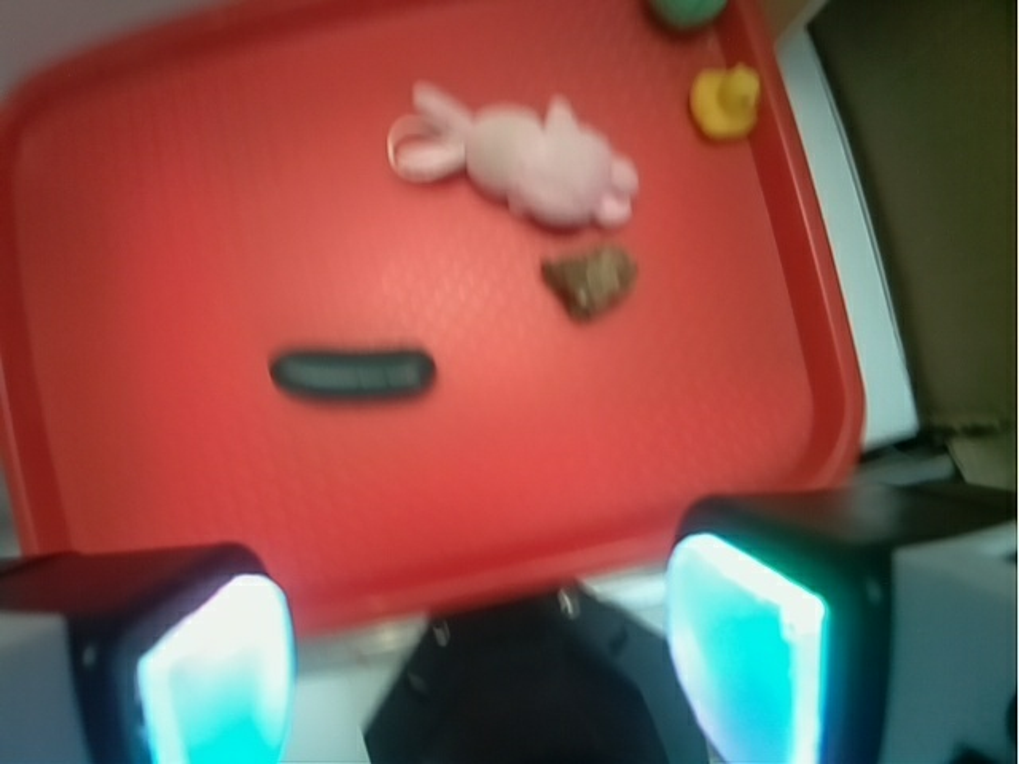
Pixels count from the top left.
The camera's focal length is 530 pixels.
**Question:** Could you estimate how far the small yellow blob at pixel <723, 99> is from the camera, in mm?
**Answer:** I'd estimate 240mm.

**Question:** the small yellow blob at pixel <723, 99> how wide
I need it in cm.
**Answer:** Close to 3.1cm.

